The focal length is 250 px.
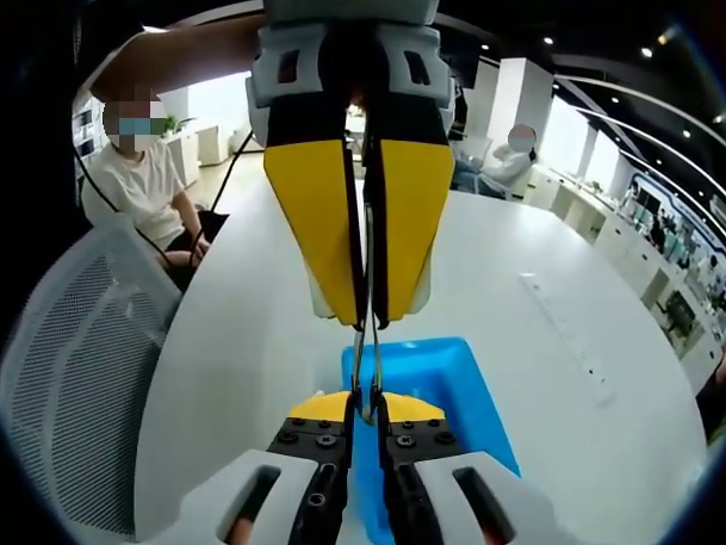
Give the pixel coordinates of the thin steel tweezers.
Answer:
[376,360]

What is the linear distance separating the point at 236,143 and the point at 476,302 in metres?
4.518

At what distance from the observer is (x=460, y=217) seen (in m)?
0.605

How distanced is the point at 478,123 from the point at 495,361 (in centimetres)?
416.0

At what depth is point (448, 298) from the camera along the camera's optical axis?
35.2 cm

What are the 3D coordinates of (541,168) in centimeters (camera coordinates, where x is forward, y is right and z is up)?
(260.1, 243.0, 144.8)

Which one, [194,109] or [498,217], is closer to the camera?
[498,217]

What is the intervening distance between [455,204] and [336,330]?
559 mm

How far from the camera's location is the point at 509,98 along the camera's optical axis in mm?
2703

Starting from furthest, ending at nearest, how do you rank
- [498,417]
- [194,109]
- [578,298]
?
[194,109]
[578,298]
[498,417]

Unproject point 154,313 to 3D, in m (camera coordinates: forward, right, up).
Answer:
(0.243, -0.274, -0.050)

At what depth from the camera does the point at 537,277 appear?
0.430 metres

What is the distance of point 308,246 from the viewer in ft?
0.183

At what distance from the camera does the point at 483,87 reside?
2.825 m

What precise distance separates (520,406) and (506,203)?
791 mm

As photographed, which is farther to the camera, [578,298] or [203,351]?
[578,298]

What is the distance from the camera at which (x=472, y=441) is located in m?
0.179

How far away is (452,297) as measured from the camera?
354 mm
